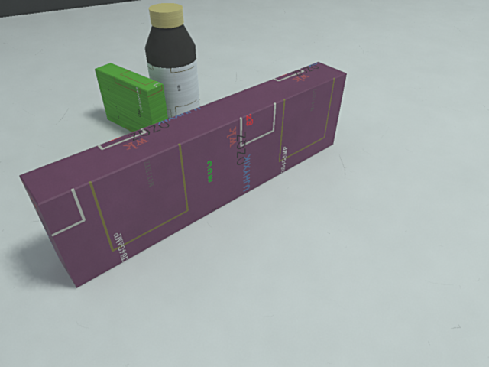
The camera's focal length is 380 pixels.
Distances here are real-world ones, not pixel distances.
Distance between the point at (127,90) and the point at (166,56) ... 2.0 inches
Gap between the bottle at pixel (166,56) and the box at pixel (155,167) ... 3.3 inches
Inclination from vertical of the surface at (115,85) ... 0°
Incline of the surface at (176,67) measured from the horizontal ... 89°
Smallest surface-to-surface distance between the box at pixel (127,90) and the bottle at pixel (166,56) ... 0.2 inches
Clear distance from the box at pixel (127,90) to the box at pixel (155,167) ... 3.1 inches
